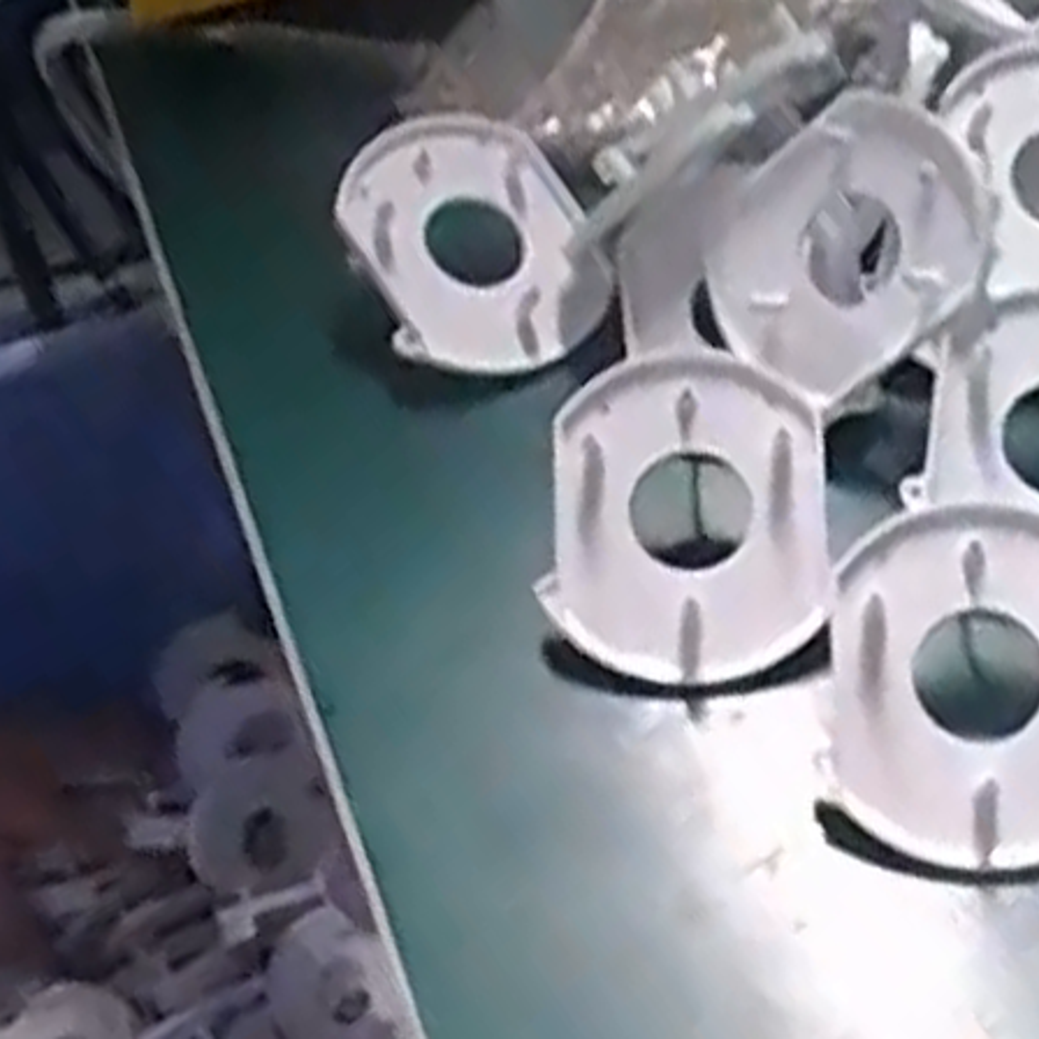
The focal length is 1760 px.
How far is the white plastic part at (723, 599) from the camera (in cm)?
37.7
